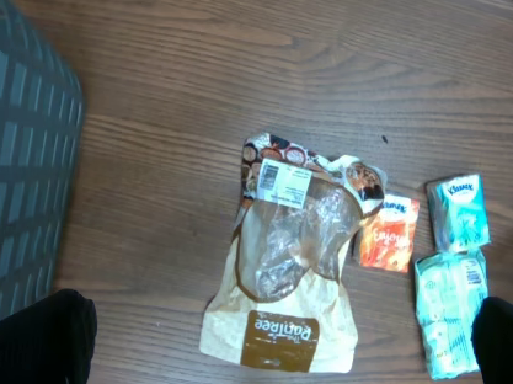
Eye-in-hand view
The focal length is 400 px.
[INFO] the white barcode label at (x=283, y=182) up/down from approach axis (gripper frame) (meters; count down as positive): 0.10
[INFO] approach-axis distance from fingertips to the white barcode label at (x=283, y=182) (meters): 0.26
